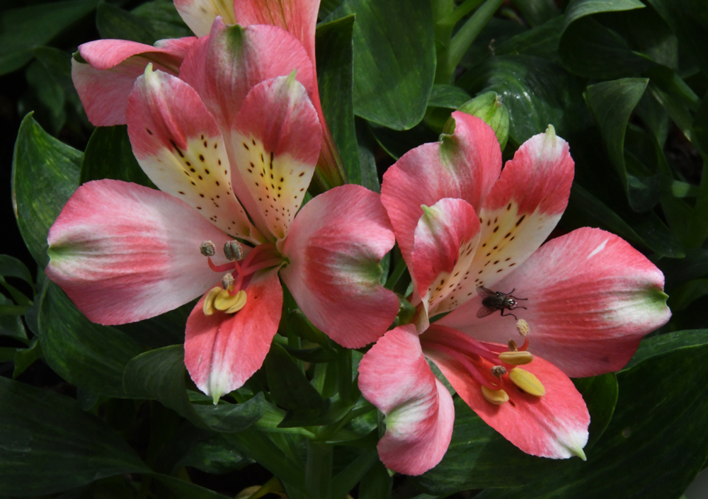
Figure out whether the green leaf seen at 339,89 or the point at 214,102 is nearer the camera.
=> point at 214,102
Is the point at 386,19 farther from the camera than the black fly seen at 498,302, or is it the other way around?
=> point at 386,19
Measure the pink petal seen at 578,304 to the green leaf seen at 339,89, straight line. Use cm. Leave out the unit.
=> 7.2
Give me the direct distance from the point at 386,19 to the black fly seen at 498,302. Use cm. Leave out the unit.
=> 9.7
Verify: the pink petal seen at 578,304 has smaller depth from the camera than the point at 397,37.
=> Yes
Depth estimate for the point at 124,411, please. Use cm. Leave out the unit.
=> 25.1
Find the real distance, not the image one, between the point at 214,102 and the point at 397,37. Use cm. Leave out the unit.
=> 8.3
